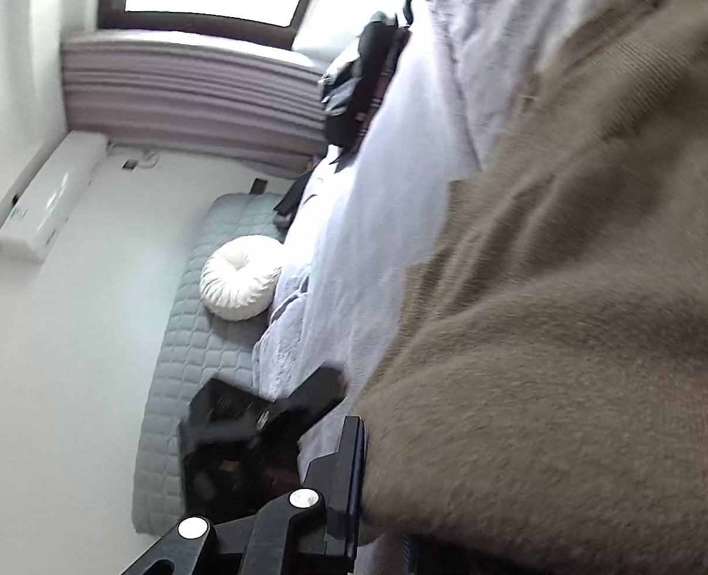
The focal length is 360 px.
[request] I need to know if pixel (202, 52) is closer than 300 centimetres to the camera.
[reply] Yes
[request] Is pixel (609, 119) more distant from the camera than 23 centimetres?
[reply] No
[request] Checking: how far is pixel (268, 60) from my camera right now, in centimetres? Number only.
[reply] 156.6
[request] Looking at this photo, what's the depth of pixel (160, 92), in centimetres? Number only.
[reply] 167.0
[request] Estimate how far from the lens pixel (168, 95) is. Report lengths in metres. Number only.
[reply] 1.699
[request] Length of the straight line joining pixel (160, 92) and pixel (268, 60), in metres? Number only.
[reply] 0.687
